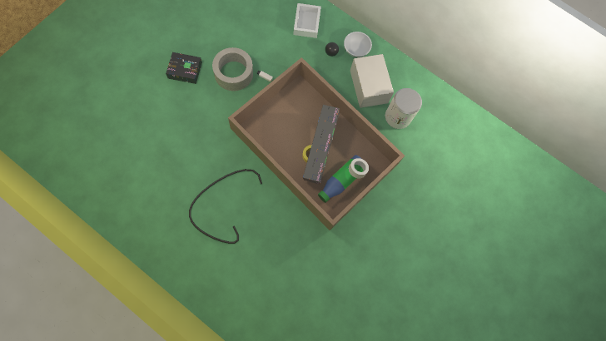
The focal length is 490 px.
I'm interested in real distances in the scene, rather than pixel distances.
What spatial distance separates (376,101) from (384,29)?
1.392ft

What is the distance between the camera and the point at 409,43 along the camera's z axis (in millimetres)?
1598

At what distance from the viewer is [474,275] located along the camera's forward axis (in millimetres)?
1229

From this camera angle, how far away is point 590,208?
129.9 centimetres

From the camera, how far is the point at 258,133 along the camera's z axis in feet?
4.280

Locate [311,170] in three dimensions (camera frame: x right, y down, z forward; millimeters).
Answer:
(22, 1, 1224)

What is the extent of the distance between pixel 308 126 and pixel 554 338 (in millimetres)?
812

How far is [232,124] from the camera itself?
1.248m

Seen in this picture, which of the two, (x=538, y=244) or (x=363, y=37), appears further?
(x=363, y=37)

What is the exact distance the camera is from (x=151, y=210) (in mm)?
1232

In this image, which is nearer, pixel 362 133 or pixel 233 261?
pixel 233 261

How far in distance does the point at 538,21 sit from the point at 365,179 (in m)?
0.584

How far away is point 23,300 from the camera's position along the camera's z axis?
198.8 cm

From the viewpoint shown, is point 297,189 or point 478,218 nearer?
point 297,189

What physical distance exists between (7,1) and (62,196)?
0.518 m

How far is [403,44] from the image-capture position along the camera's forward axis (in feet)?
5.331

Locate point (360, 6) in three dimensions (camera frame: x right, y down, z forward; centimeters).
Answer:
(19.1, -55.0, 161.3)

